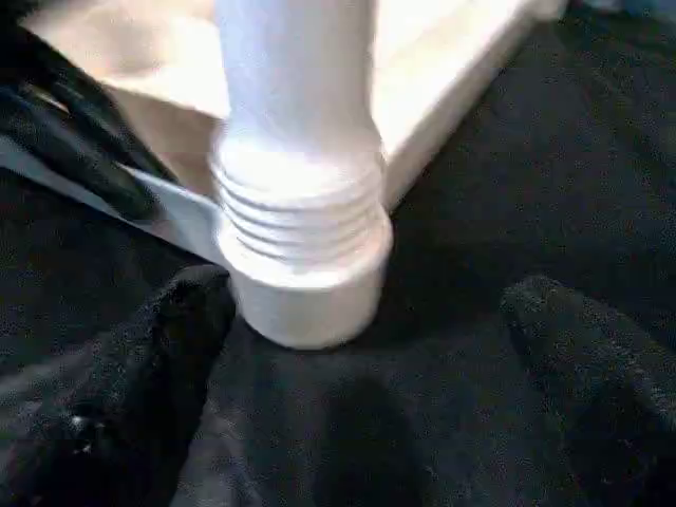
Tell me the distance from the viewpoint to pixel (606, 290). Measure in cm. ~19.2 centimetres
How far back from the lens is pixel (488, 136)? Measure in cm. ~29.0 centimetres
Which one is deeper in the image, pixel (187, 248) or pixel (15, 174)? Pixel (15, 174)
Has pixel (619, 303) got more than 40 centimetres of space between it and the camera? No
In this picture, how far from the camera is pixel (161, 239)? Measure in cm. ~19.8 centimetres
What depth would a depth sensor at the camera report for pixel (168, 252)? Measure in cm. ~19.2 centimetres
